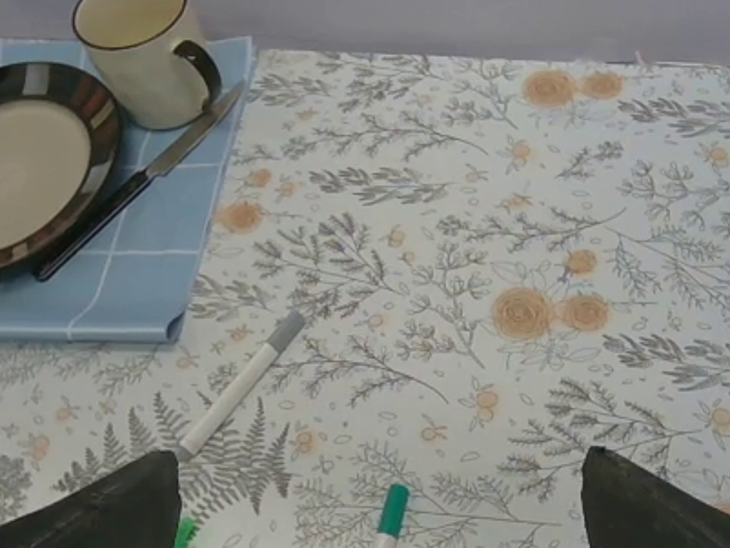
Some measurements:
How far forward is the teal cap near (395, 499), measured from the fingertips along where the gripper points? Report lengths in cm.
13.4
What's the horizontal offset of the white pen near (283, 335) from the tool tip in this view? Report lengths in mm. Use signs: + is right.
-69
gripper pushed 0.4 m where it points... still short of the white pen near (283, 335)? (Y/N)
N.
